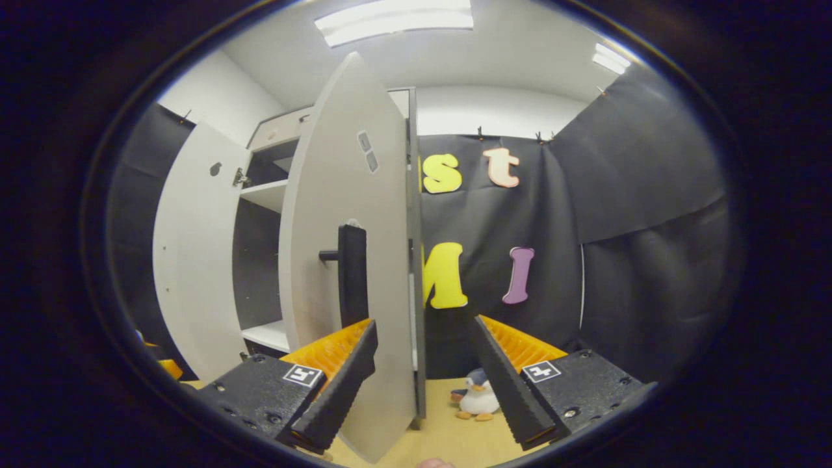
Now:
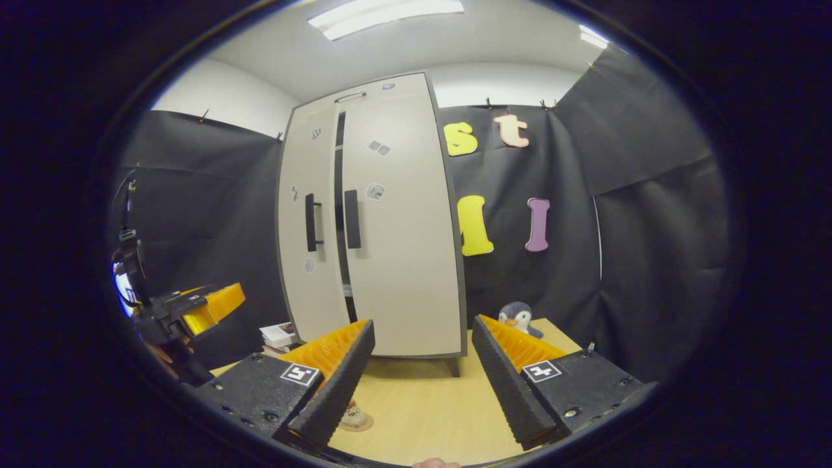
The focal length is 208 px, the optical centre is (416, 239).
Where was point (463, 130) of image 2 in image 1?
[447, 163]
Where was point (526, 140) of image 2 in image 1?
[516, 179]
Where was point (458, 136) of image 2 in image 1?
[441, 170]
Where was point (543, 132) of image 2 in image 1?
[536, 170]
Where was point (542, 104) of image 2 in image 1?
[538, 137]
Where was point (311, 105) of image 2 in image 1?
[276, 121]
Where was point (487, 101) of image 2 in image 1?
[479, 131]
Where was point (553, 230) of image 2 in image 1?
[534, 281]
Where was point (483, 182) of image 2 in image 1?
[463, 226]
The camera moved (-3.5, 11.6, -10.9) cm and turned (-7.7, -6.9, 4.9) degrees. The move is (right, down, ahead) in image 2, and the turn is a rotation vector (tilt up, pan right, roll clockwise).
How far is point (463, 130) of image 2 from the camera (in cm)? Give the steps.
In image 1: (447, 163)
Lens distortion: too large to triangulate
Estimated depth ≈ 103.2 cm
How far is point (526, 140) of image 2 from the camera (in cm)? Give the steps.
In image 1: (516, 179)
Lens distortion: too large to triangulate
Estimated depth ≈ 92.8 cm
